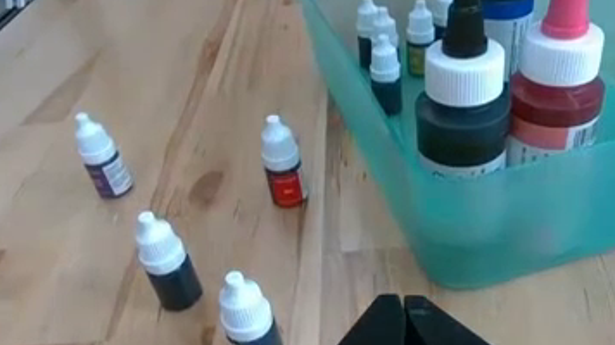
> If this image had been mistakenly mirrored left-to-right, on which side of the white cap at (246, 306) would the red-filled bottle at (557, 83) appear, left or right?
Left
> If a hook dragged the teal bin at (545, 213) horizontally until it lined up with the picture's centre, would it move left or right?
Left
> If this photo were rotated a quarter turn clockwise, would the red-filled bottle at (557, 83) end up below or above the white cap at (246, 306)?
Below
> If you swept your eyes down from the top edge of the picture, which of the white cap at (246, 306) or the red-filled bottle at (557, 83) would you come to first?
The red-filled bottle
